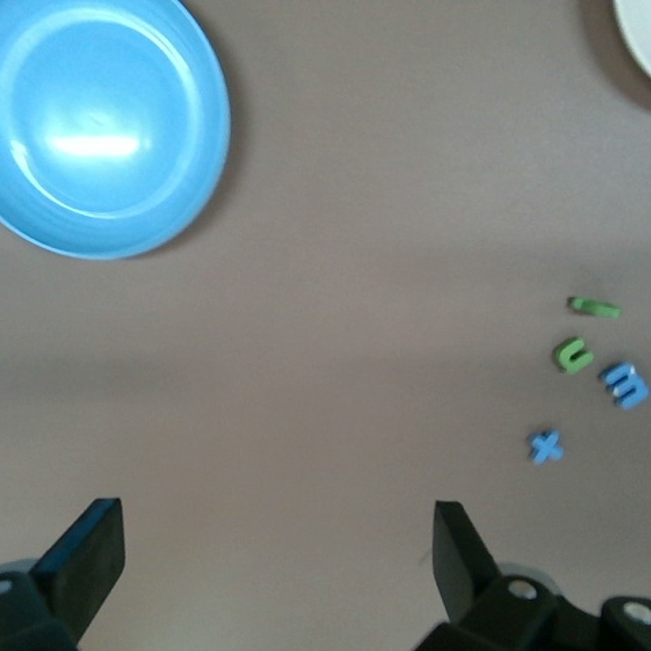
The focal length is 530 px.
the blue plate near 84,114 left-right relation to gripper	Left
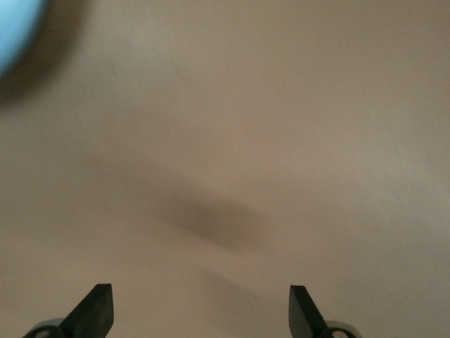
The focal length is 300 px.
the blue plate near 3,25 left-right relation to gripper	Left
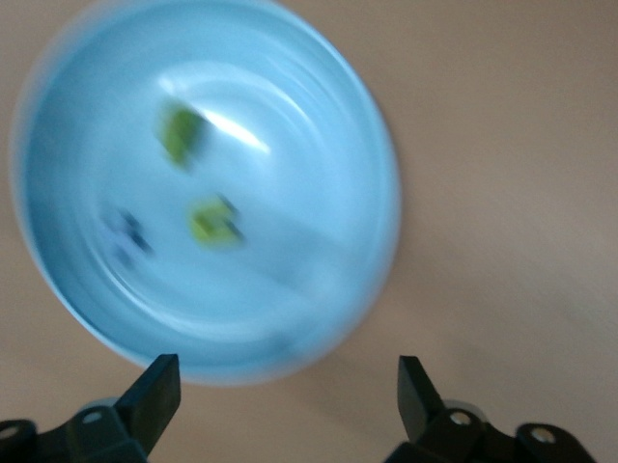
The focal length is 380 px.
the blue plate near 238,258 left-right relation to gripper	Left
